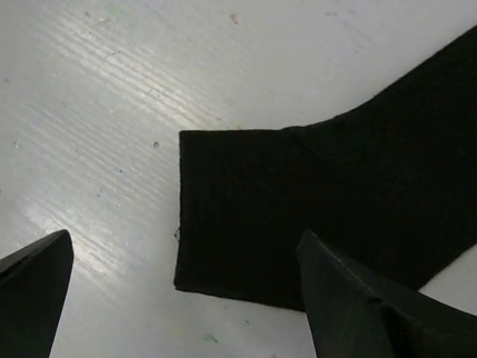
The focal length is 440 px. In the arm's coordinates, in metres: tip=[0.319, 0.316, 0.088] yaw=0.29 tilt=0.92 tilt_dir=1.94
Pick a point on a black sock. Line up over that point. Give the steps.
Black sock: pixel (404, 180)
Going straight down, the gripper lands at: (203, 232)
Error right in the picture ~ 0.099 m
Error up in the picture ~ 0.026 m
Picture right, in the arm's axes = (cos(yaw), sin(yaw)) = (cos(0.29), sin(0.29)) = (0.958, 0.286)
Picture up, in the arm's axes = (-sin(yaw), cos(yaw)) = (-0.286, 0.958)
Move = error right * picture right + error up * picture up = 0.099 * (0.958, 0.286) + 0.026 * (-0.286, 0.958) = (0.087, 0.053) m
Goal = tip + move = (0.319, 0.316) + (0.087, 0.053) = (0.406, 0.369) m
Length of the move = sqrt(0.087**2 + 0.053**2) = 0.102 m
Lined up already (within 0.02 m)? 0.102 >= 0.02, so no
